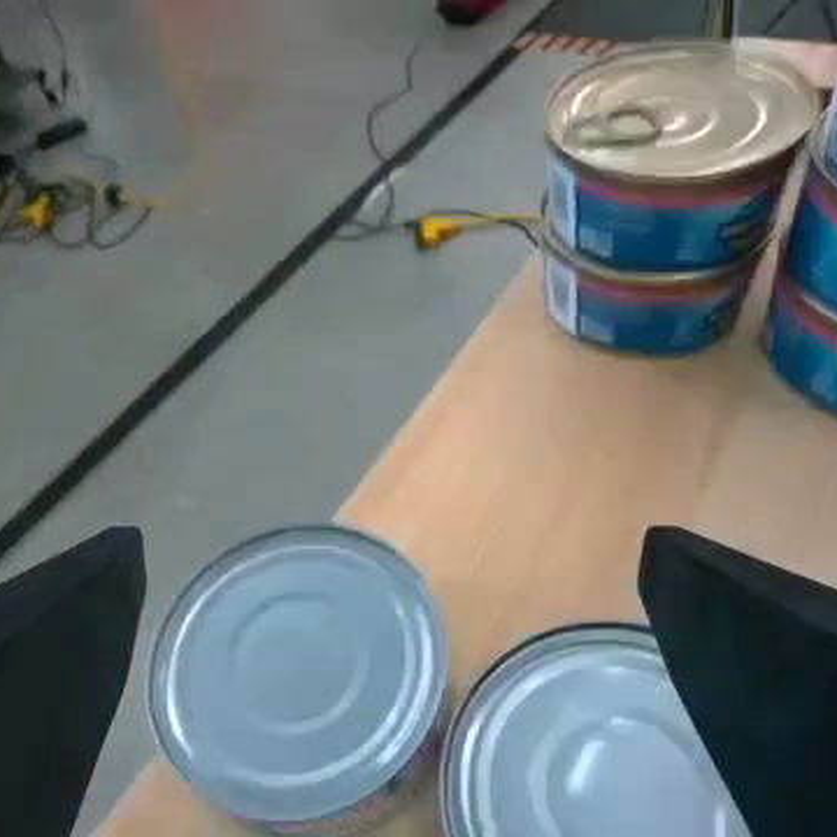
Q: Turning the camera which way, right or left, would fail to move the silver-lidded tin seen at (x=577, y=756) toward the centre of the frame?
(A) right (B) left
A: B
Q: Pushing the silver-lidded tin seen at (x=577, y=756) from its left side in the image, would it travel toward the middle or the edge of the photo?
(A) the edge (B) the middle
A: A
